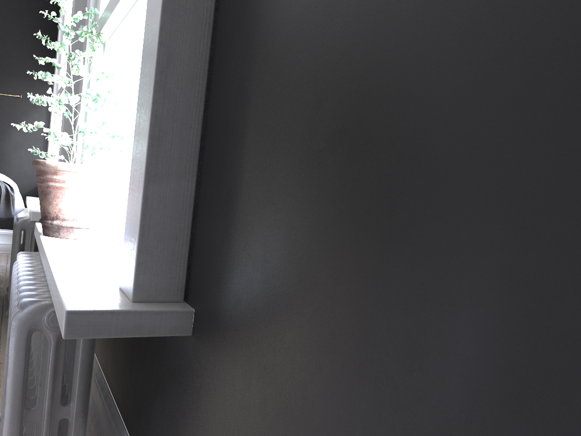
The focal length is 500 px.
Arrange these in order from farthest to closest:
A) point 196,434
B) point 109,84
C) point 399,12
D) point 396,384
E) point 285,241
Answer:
point 109,84
point 196,434
point 285,241
point 399,12
point 396,384

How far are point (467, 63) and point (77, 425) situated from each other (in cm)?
162

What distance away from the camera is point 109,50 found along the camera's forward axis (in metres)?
2.50

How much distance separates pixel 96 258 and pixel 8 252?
6.01 m

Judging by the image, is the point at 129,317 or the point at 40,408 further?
the point at 40,408

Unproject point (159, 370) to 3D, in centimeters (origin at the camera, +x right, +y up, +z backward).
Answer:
(-39, -42, -149)

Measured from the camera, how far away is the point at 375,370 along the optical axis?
64 centimetres

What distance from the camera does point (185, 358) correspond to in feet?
4.24

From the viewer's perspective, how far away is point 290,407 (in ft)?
2.67

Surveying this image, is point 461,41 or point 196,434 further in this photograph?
point 196,434

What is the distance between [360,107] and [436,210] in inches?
8.5

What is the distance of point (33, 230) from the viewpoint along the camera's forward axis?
407 centimetres

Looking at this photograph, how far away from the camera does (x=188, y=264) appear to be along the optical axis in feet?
4.36

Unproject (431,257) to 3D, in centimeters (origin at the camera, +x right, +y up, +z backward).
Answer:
(16, -3, -57)

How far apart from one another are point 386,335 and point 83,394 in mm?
1339

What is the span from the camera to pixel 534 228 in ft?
1.50

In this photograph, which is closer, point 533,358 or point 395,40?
point 533,358

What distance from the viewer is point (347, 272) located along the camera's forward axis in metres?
0.70

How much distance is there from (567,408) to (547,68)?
298 mm

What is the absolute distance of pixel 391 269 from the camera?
62cm

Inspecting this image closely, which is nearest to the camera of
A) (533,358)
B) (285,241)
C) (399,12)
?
(533,358)

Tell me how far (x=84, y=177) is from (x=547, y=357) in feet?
7.13

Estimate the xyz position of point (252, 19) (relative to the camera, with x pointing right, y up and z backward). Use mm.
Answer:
(-82, 445, -1072)
